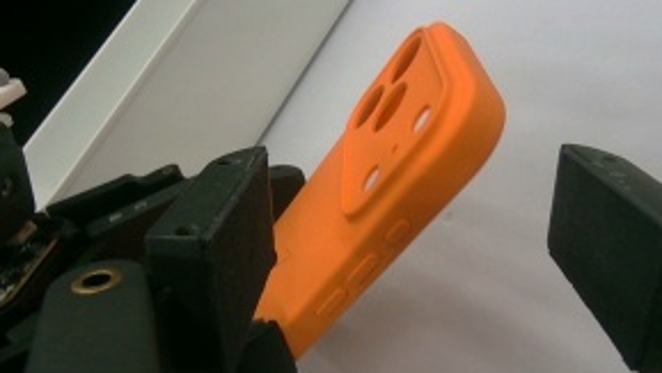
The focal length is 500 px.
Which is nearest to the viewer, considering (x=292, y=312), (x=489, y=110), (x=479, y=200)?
(x=489, y=110)

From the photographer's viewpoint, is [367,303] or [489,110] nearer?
[489,110]

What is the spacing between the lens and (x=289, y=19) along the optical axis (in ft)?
1.156

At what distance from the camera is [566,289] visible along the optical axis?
0.601 feet

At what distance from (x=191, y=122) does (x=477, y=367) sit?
0.227 metres

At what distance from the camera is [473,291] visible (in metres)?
0.207

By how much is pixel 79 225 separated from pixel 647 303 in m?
0.195

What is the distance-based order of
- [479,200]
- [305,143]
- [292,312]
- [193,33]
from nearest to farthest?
[292,312] < [479,200] < [193,33] < [305,143]

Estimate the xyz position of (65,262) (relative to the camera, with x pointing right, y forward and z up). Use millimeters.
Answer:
(-93, 183, -27)

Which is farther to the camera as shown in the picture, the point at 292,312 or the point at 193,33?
the point at 193,33

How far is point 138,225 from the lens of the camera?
19.5 centimetres

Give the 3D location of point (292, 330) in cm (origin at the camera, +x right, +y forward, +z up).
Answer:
(-1.0, 13.4, -3.8)

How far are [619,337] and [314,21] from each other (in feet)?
1.078

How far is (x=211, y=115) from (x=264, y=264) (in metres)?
0.247

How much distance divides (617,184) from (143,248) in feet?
0.553

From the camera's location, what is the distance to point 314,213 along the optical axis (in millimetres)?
160

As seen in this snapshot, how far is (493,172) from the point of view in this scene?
0.759ft

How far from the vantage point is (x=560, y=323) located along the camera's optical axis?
0.585 ft

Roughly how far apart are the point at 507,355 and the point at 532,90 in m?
0.131

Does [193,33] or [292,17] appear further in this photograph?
[292,17]

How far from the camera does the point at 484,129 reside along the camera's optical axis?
10.6cm

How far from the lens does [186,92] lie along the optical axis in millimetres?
317

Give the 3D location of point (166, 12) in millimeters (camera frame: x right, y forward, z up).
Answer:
(-123, 389, 131)
